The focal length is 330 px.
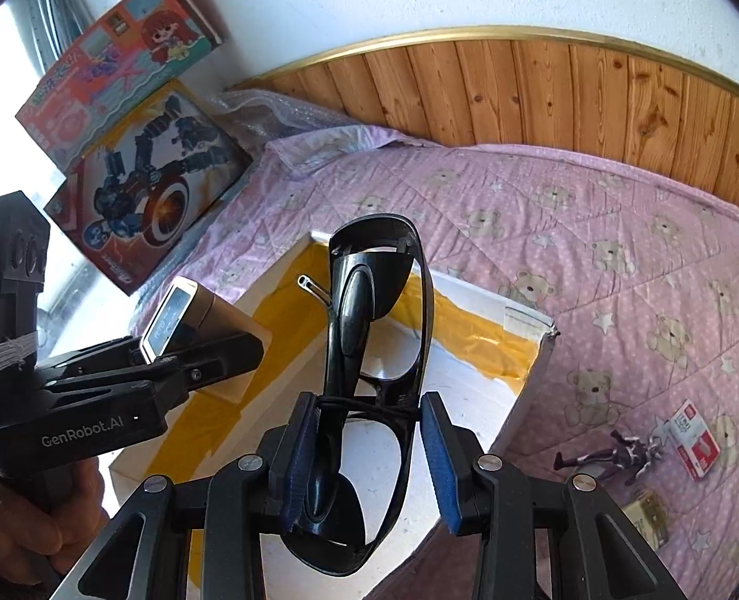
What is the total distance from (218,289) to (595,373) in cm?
52.9

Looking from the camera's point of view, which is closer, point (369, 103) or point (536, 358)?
point (536, 358)

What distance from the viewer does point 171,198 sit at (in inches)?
24.15

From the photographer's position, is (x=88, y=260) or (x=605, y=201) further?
(x=88, y=260)

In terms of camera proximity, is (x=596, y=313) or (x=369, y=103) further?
(x=369, y=103)

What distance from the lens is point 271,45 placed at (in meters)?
0.539

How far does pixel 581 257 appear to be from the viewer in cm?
32.3

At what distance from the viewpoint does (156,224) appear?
1.982ft

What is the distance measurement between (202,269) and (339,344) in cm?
51.2

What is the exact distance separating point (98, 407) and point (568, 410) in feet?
1.013

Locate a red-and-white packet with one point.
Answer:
(695,439)

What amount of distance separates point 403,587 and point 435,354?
0.216 meters

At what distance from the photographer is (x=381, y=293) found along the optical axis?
124mm

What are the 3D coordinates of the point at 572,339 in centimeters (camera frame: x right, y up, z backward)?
(19.7, -3.6, -27.0)

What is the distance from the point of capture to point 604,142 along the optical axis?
374mm

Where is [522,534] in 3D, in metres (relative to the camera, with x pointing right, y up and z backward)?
(0.032, -0.048, -0.049)

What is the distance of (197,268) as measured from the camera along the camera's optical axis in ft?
1.761

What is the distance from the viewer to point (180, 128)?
1.924ft

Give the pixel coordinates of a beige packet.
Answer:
[647,516]

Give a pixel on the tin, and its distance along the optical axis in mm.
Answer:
[175,315], 131 mm
